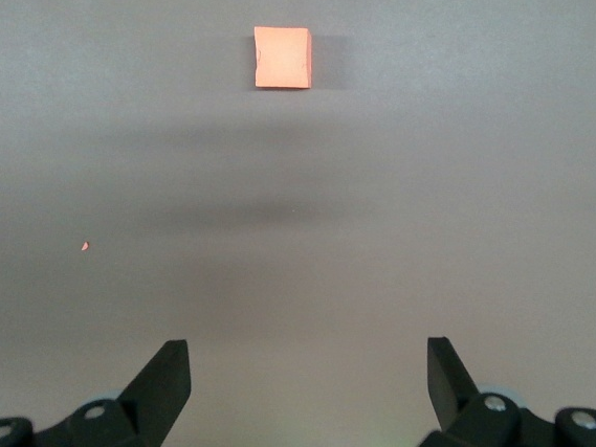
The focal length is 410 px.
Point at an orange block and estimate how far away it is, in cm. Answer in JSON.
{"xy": [282, 59], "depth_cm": 45.2}
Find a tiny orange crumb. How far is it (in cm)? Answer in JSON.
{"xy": [85, 246], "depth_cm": 56.6}
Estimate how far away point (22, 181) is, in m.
0.545
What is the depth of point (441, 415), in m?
0.130
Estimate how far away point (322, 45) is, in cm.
49.4
